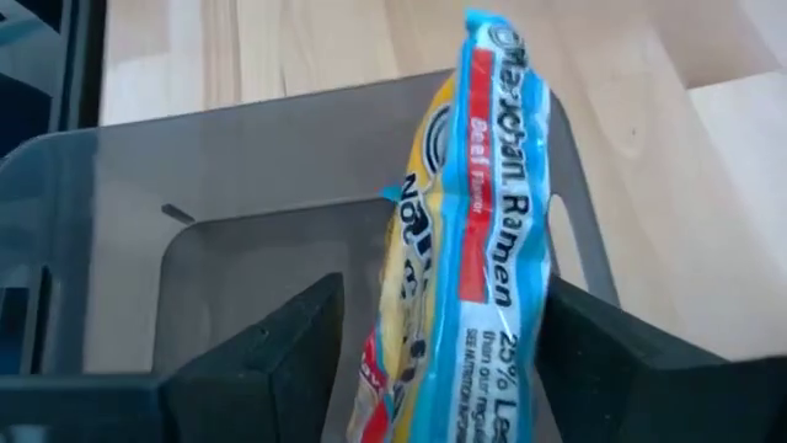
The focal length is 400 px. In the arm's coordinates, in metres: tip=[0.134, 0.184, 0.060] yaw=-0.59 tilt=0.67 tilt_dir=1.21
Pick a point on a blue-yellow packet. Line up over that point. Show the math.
Blue-yellow packet: pixel (474, 211)
Going straight down, the gripper lands at: (430, 290)
Error right in the image: about 0.012 m
Error up in the image: about 0.012 m
Image right, in the arm's axes = (cos(yaw), sin(yaw)) = (cos(-0.59), sin(-0.59)) = (0.831, -0.556)
Image up, in the arm's axes = (-sin(yaw), cos(yaw)) = (0.556, 0.831)
Move = error right * image right + error up * image up = 0.012 * (0.831, -0.556) + 0.012 * (0.556, 0.831) = (0.017, 0.003) m
Target = tip + move = (0.134, 0.184) + (0.017, 0.003) = (0.151, 0.187) m
Distance to move = sqrt(0.017^2 + 0.003^2) = 0.017 m
Lined up before moving (within 0.02 m)? 0.017 < 0.02, so yes
